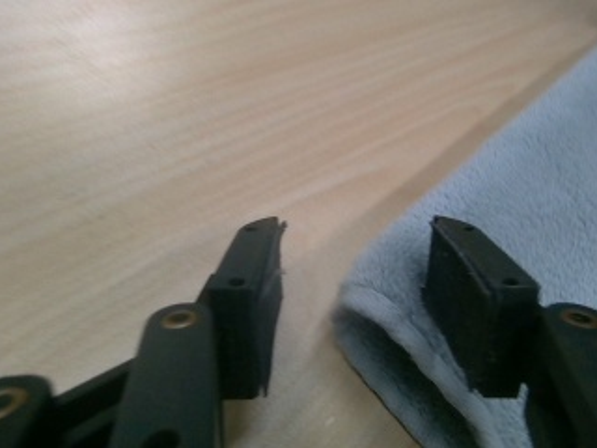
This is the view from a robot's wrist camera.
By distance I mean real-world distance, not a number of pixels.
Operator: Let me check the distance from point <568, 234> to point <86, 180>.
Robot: 0.163 meters
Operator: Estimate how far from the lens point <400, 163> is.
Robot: 0.160 meters
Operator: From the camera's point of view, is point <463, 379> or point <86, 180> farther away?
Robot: Point <86, 180>
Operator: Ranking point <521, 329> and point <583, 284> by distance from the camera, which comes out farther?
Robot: Point <583, 284>
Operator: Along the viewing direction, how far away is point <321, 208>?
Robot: 0.138 meters
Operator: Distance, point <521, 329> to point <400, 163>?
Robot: 0.101 meters
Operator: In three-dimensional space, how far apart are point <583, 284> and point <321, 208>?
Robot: 0.089 meters
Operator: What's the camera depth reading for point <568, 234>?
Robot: 0.141 meters
